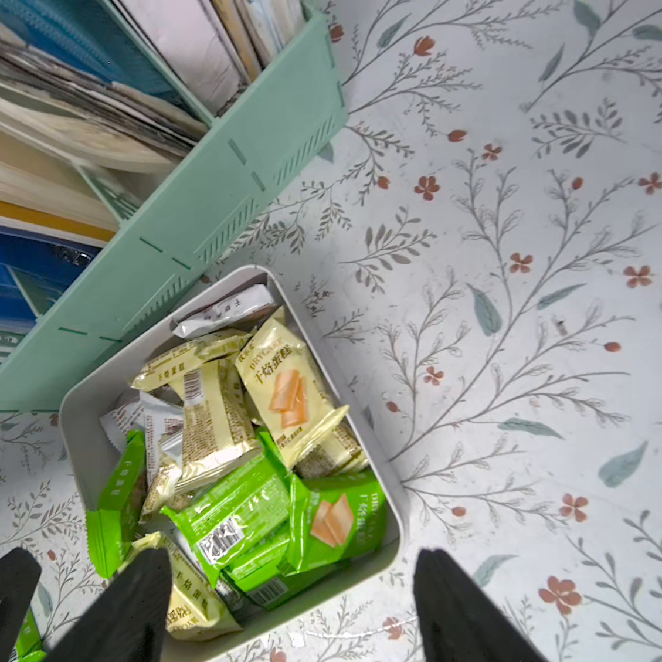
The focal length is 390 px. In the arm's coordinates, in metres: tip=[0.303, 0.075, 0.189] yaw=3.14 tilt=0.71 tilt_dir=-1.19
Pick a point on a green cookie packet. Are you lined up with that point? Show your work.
Green cookie packet: at (338, 506)
Going straight down, the gripper lands at: (376, 482)
Error right in the picture: about -0.020 m
Error up in the picture: about -0.011 m
Picture right, in the arm's axes = (cos(yaw), sin(yaw)) = (cos(3.14), sin(3.14)) = (-1.000, 0.002)
Picture up, in the arm's axes = (-sin(yaw), cos(yaw)) = (-0.002, -1.000)
Move = error right * picture right + error up * picture up = -0.020 * (-1.000, 0.002) + (-0.011) * (-0.002, -1.000) = (0.020, 0.011) m
Target = tip + move = (0.303, 0.075) + (0.020, 0.011) = (0.323, 0.086) m
Length of the move = sqrt(0.020^2 + 0.011^2) = 0.023 m
Lined up (within 0.02 m)? 0.023 >= 0.02, so no
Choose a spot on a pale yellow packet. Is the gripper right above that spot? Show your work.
Pale yellow packet: at (279, 372)
Going straight down, the gripper lands at: (376, 482)
Error right in the picture: about -0.054 m
Error up in the picture: about 0.062 m
Picture right, in the arm's axes = (cos(yaw), sin(yaw)) = (cos(3.14), sin(3.14)) = (-1.000, 0.002)
Picture up, in the arm's axes = (-sin(yaw), cos(yaw)) = (-0.002, -1.000)
Move = error right * picture right + error up * picture up = -0.054 * (-1.000, 0.002) + 0.062 * (-0.002, -1.000) = (0.054, -0.062) m
Target = tip + move = (0.303, 0.075) + (0.054, -0.062) = (0.357, 0.013) m
Length of the move = sqrt(0.054^2 + (-0.062)^2) = 0.082 m
Lined up (within 0.02 m)? 0.082 >= 0.02, so no
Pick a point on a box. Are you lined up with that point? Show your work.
Box: at (104, 389)
Going straight down, the gripper lands at: (376, 482)
Error right in the picture: about -0.199 m
Error up in the picture: about 0.056 m
Picture right, in the arm's axes = (cos(yaw), sin(yaw)) = (cos(3.14), sin(3.14)) = (-1.000, 0.002)
Picture up, in the arm's axes = (-sin(yaw), cos(yaw)) = (-0.002, -1.000)
Move = error right * picture right + error up * picture up = -0.199 * (-1.000, 0.002) + 0.056 * (-0.002, -1.000) = (0.199, -0.056) m
Target = tip + move = (0.303, 0.075) + (0.199, -0.056) = (0.502, 0.019) m
Length of the move = sqrt(0.199^2 + (-0.056)^2) = 0.207 m
Lined up (within 0.02 m)? 0.207 >= 0.02, so no
